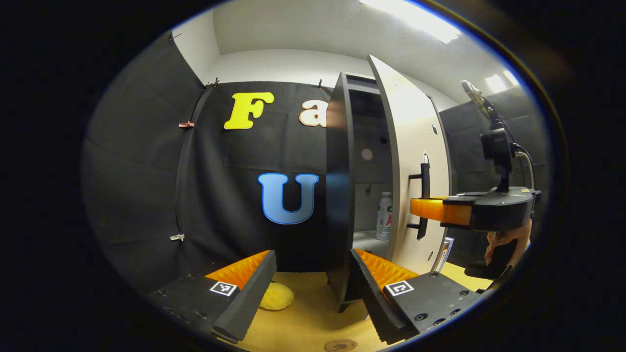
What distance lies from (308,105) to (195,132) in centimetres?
75.7

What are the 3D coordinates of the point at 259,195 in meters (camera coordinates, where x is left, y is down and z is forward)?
(0.272, 0.109, 0.793)

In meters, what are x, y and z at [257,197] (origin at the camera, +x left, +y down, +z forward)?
(0.288, 0.121, 0.790)

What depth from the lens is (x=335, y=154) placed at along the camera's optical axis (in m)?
0.509

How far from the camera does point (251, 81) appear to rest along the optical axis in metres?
0.867

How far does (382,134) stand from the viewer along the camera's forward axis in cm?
70.2

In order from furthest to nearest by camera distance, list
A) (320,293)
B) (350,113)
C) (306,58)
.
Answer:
1. (306,58)
2. (320,293)
3. (350,113)

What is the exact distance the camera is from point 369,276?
87 mm

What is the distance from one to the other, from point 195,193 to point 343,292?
887 millimetres

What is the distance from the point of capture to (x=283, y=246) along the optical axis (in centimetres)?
78.7

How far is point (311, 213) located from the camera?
0.833m

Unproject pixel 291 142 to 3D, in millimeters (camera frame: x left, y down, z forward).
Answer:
(111, -225, 866)

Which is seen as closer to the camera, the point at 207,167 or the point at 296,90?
the point at 207,167

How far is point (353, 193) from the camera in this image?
0.357m

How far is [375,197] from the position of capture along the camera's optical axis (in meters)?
0.681

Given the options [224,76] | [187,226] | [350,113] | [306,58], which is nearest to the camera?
[350,113]

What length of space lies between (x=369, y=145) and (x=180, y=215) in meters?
1.129

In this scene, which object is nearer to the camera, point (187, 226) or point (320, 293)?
point (320, 293)

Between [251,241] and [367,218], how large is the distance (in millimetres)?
630

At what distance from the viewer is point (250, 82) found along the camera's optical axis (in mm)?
863

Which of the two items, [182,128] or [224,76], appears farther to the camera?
[224,76]

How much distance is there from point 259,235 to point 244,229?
9.3 centimetres

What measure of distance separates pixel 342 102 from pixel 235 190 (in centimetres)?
70.1
